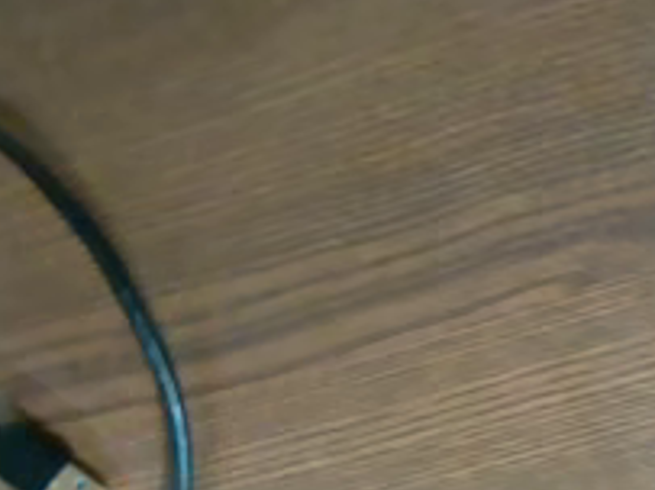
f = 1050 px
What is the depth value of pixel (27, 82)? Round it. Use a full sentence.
Pixel (27, 82) has a depth from the camera of 12 in.
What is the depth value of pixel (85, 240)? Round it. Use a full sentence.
Pixel (85, 240) has a depth from the camera of 12 in.
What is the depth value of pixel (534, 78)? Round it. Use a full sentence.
Pixel (534, 78) has a depth from the camera of 10 in.
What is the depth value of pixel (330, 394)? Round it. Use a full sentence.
Pixel (330, 394) has a depth from the camera of 11 in.
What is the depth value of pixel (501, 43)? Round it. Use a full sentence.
Pixel (501, 43) has a depth from the camera of 10 in.
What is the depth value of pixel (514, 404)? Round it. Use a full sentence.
Pixel (514, 404) has a depth from the camera of 11 in.
